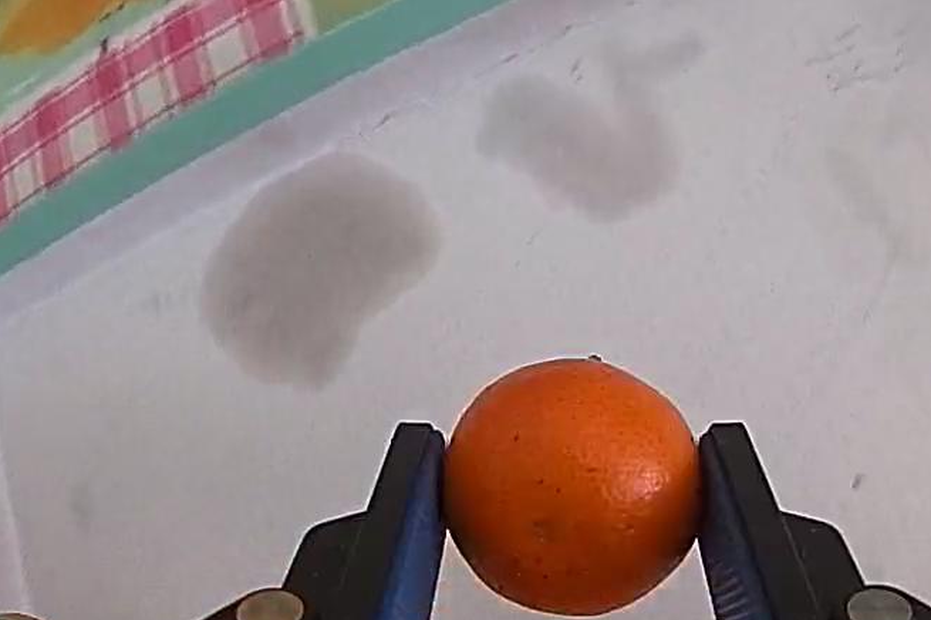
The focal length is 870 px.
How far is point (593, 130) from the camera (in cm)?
18.3
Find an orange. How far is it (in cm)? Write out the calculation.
Location: (574, 487)
Edge pixels: (447, 487), (700, 487)
Size in the image = 700 - 447 = 253 px
True size ~ 3.2 cm
Distance from the camera = focal length * true size / size in the image = 870 * 3.2 / 253 = 11.0 cm
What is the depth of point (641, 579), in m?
0.105
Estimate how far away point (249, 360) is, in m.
0.184
